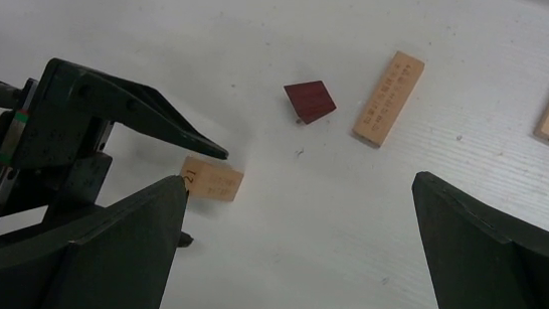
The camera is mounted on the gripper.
As seen in the photo, from the gripper the small tan block at (x=211, y=181) is off to the left.
The vertical direction in the picture that takes the small tan block at (x=211, y=181) to the dark reddish-brown block at (x=312, y=101) is up.
direction to move the dark reddish-brown block at (x=312, y=101) to reach the small tan block at (x=211, y=181), left or right: left
